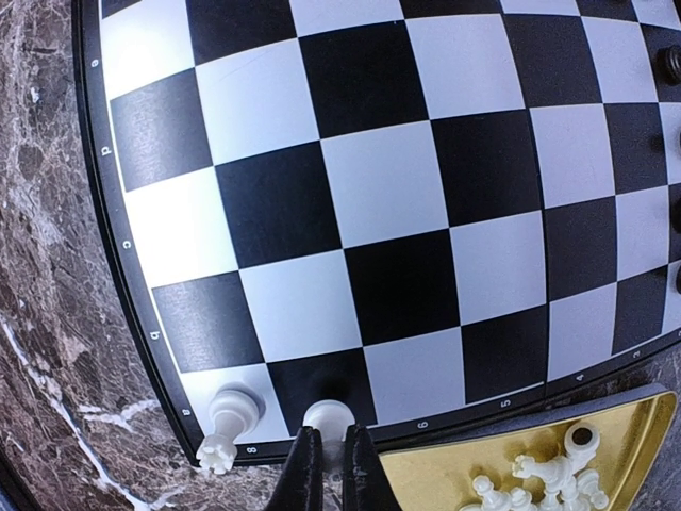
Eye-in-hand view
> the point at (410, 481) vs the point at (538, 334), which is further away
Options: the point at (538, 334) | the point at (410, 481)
the point at (410, 481)
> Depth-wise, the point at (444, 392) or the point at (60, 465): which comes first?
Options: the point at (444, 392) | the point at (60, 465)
the point at (444, 392)
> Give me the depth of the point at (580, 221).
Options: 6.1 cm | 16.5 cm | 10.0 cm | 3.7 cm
10.0 cm
